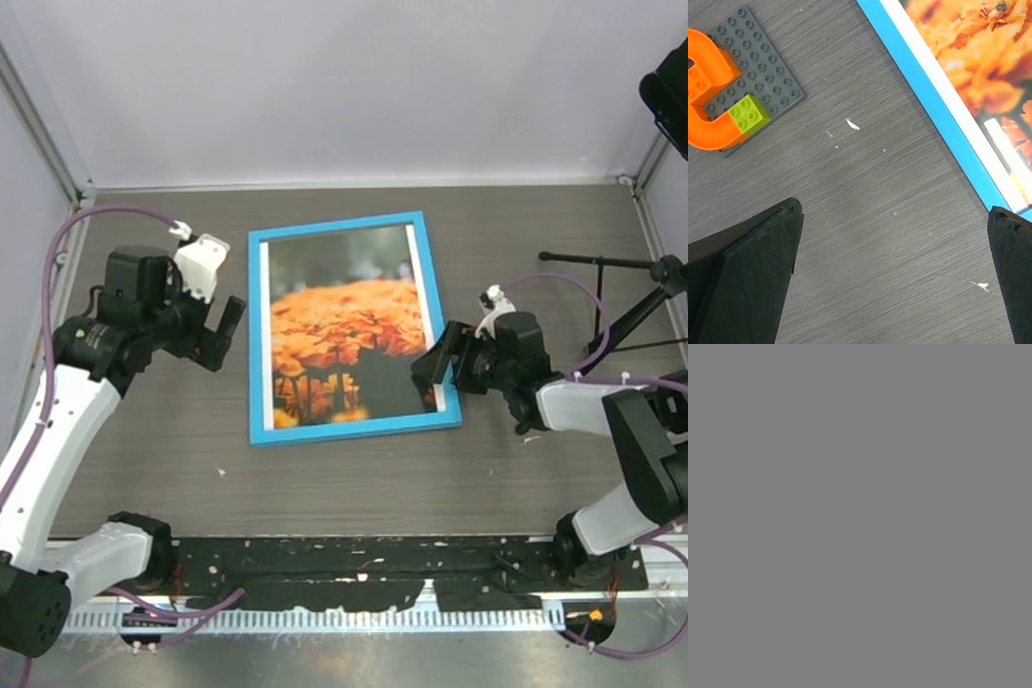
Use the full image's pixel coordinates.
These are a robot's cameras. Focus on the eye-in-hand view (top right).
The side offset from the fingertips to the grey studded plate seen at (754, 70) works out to 6.5 in left.
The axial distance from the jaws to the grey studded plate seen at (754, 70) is 9.4 in.
